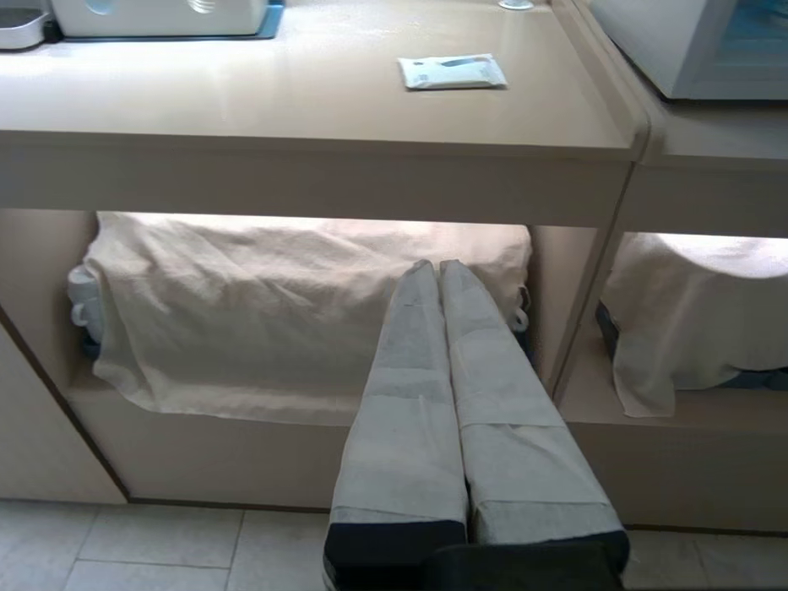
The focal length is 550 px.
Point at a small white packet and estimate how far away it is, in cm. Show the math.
Pixel: (467, 70)
Edge pixels: (402, 74), (500, 70)
Apparent size = sqrt((500 - 402)**2 + (74 - 70)**2) = 98 px
Actual size ~ 12.2 cm
Depth = focal length * actual size / apparent size = 550 * 12.2 / 98 = 68.5 cm
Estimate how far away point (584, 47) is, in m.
0.72
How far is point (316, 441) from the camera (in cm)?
98.7
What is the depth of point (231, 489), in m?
1.14
